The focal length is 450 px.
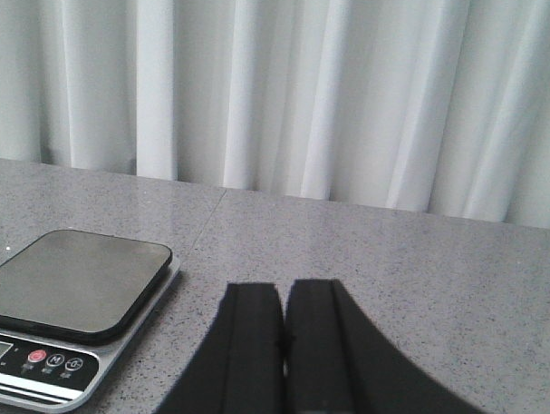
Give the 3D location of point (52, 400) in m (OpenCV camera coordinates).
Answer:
(-0.146, 0.127, 0.299)

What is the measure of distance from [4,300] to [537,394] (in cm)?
44.2

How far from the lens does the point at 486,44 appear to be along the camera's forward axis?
63.7cm

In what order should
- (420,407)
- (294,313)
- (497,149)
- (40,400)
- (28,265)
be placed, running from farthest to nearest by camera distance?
(497,149) > (28,265) > (40,400) > (294,313) > (420,407)

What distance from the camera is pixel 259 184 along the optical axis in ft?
2.48

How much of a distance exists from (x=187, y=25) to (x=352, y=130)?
30.1 cm

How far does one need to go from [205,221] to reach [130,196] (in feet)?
0.44

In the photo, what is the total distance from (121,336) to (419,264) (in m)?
0.36

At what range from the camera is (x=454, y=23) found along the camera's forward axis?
61.5 centimetres

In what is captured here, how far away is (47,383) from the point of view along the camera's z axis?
310 millimetres

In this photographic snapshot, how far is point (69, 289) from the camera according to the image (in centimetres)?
38.4

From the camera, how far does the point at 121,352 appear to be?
35.7 cm

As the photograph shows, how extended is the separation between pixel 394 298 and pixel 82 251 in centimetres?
32.5

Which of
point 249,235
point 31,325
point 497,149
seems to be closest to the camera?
point 31,325

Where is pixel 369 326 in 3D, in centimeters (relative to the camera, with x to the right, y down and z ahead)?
(1.8, 2.3, 8.8)

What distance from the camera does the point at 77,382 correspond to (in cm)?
31.4

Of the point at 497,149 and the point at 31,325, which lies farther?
the point at 497,149

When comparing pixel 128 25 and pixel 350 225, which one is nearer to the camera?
pixel 350 225

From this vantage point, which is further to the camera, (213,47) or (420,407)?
(213,47)

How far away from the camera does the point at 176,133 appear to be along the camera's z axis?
2.326 ft

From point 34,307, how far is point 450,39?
599 mm

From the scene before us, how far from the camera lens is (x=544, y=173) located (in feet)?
2.29

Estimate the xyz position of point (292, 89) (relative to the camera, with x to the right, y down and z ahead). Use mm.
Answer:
(27, -185, 699)
